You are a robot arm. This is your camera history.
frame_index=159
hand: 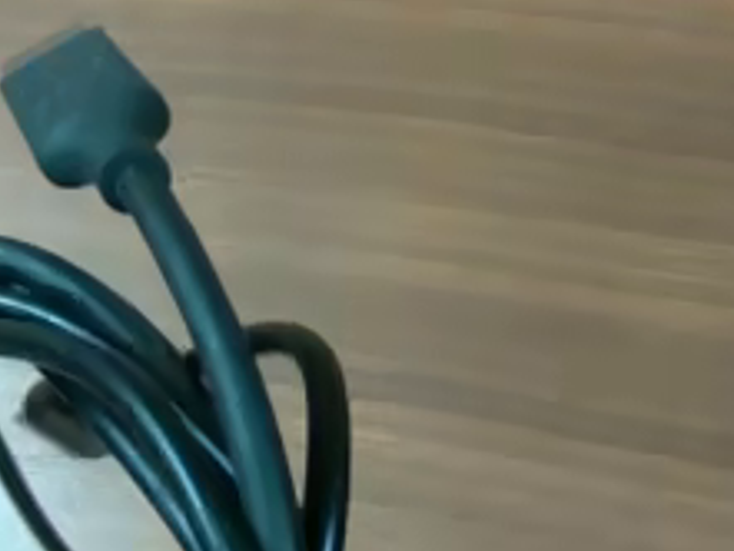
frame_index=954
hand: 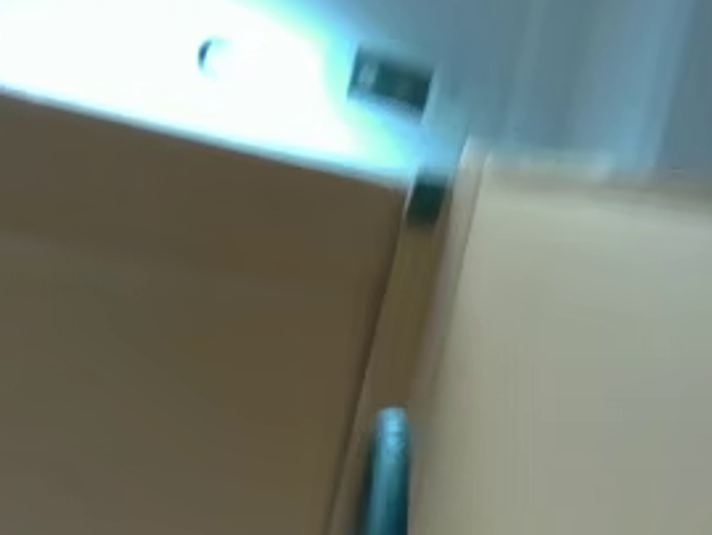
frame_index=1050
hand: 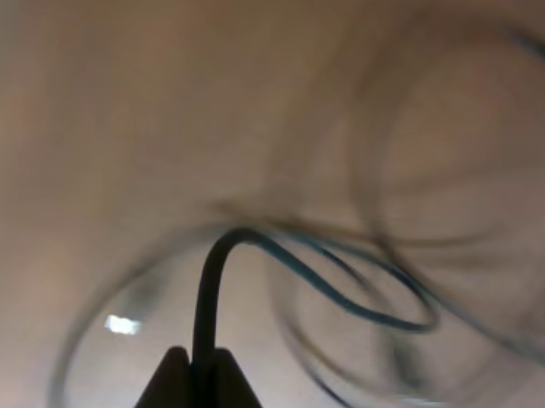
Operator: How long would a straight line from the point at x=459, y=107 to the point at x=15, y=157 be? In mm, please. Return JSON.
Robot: {"answer_mm": 349}
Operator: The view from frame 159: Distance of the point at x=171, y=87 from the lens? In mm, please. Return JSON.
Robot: {"answer_mm": 509}
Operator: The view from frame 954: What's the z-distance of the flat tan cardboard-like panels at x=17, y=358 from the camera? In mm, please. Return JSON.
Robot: {"answer_mm": 827}
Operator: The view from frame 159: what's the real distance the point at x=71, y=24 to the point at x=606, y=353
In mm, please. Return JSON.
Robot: {"answer_mm": 308}
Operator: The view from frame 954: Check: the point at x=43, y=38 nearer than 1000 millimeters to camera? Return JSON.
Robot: {"answer": false}
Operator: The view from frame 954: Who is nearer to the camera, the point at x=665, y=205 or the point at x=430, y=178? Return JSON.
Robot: {"answer": "point at x=665, y=205"}
